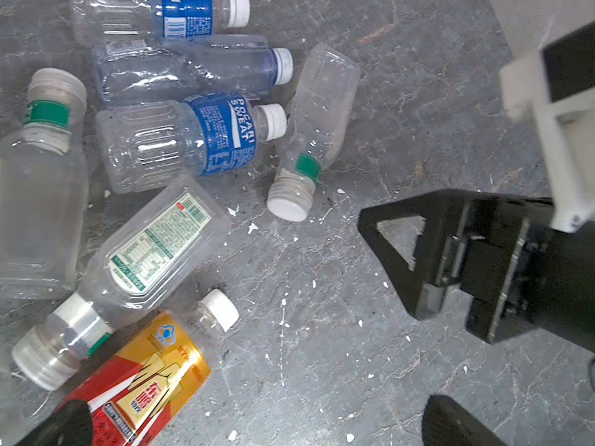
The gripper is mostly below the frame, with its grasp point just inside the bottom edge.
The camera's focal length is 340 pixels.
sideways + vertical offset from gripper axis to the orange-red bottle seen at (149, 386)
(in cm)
Left: 7.0 cm, down: 10.0 cm.

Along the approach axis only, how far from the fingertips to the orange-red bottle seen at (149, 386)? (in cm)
9.5 cm.

